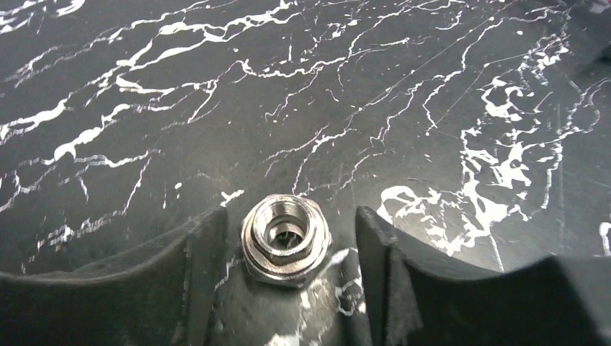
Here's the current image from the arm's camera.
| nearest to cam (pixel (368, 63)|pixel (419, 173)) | pixel (419, 173) |
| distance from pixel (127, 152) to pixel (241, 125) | 71 mm |
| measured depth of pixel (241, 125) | 203 mm |
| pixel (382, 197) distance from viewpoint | 182 mm |
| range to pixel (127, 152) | 188 mm |
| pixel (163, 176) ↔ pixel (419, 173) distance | 153 mm |
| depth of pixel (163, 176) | 182 mm |
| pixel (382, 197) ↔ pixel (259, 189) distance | 72 mm |
